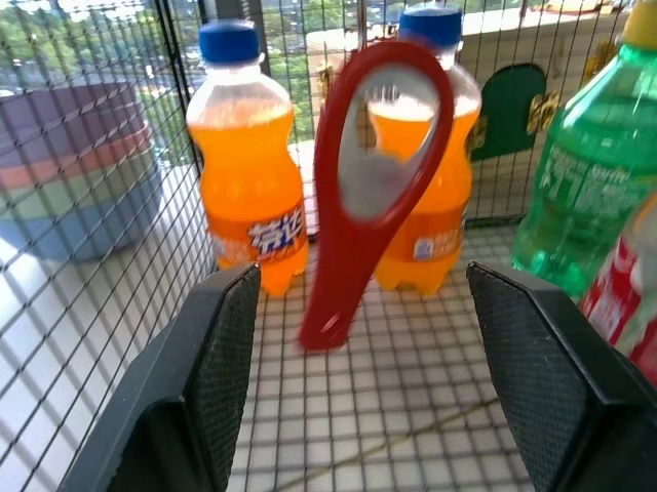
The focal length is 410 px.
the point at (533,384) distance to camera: 0.070 m
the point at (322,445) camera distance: 0.196 m
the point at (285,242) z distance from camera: 0.257 m
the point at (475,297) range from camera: 0.103 m
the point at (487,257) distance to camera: 0.303 m
